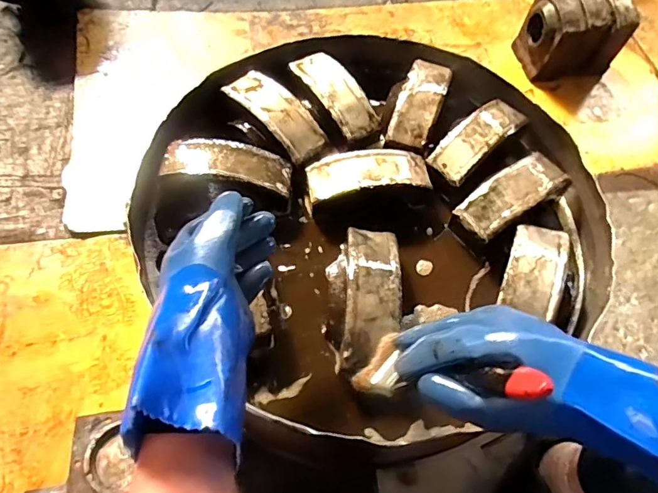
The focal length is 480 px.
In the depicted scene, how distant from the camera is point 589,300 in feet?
1.95

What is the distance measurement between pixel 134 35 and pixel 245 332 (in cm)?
125.1

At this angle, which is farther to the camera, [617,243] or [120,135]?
[120,135]

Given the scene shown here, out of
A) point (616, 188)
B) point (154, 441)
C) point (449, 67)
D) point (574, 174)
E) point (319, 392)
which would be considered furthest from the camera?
point (616, 188)

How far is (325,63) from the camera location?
0.70 metres

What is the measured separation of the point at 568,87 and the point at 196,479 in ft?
4.35

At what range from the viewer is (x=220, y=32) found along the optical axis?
134.8cm

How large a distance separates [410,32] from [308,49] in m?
0.77

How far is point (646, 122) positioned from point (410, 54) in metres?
0.82

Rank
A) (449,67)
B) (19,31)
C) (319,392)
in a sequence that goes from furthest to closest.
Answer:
(19,31), (449,67), (319,392)

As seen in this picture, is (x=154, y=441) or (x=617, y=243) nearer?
(x=154, y=441)

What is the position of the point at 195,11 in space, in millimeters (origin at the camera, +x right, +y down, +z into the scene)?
(-386, -678, 1368)

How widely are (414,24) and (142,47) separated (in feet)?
2.55

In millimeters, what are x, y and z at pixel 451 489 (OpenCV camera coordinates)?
(201, 402, 793)

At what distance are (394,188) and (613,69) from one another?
41.14 inches

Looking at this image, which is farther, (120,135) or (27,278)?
(120,135)

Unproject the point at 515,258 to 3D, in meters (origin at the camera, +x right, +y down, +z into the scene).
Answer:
(0.216, 0.014, 0.561)

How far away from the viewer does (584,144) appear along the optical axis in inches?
46.15

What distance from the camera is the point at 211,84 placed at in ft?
2.17

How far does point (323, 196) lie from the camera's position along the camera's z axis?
605 millimetres

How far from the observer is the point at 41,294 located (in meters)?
0.96

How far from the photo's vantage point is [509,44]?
1.36 metres

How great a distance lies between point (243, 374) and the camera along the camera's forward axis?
0.34 m
